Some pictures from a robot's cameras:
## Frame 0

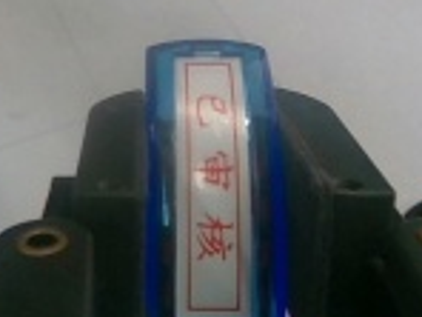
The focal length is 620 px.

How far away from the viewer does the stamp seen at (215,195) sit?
0.090 m

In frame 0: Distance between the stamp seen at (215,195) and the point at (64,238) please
0.026 m

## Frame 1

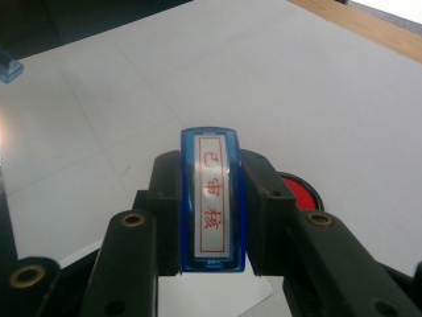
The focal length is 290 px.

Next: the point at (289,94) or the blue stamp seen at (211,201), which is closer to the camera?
The blue stamp seen at (211,201)

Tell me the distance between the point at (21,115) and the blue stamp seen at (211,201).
0.357 m

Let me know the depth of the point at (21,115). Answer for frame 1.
0.343 m

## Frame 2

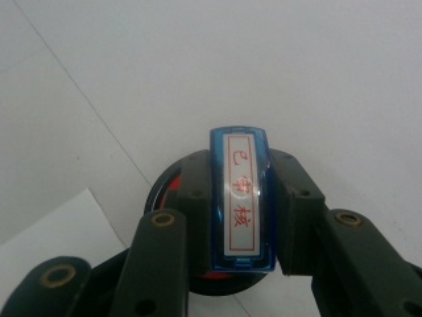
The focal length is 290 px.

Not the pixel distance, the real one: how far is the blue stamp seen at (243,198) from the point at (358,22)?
0.174 m

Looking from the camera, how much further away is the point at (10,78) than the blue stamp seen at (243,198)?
0.092 m

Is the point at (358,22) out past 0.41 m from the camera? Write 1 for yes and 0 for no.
0

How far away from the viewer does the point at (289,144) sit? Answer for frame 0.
0.090 m

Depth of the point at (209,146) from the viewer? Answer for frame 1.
0.096 m

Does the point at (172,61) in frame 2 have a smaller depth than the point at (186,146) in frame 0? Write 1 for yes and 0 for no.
0

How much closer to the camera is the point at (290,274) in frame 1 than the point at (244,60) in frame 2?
0.107 m

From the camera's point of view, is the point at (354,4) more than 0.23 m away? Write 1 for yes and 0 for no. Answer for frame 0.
1

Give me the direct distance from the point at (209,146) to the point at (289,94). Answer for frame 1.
0.287 m

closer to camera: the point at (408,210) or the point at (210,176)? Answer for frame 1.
The point at (210,176)

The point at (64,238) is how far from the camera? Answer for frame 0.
0.071 m

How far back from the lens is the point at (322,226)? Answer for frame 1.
0.071 m

